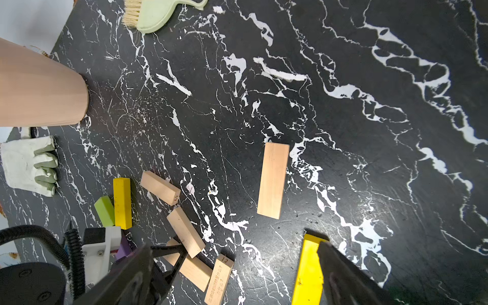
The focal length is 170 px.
Does the lime green block near (104,207) or the plain tan wooden block near (275,160) sit farther from the camera?
lime green block
What's the straight distance from the yellow block near (121,182) over to the lime green block near (104,207), in centimeters? Leave out the unit.
7.2
How far is the yellow block near (121,182) from me, looking through this camera, in centimeters? Leave out the unit.
32.0
longest dimension the plain tan wooden block near (275,160)
Use centimeters. Leave out the unit.
8.9
Would you say the plain tan wooden block near (275,160) is wider than 5 centimeters? Return a boolean.
False
